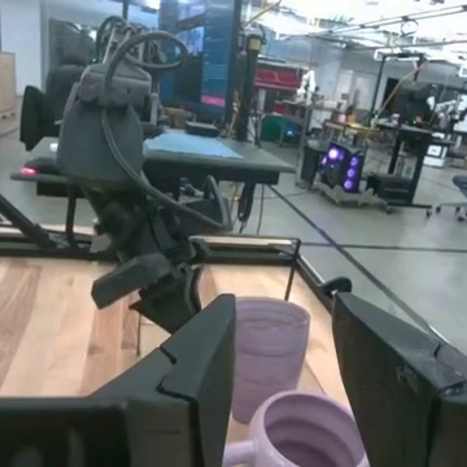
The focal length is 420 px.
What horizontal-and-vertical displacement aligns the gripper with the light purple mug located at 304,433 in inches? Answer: right 1.4; down 7.8
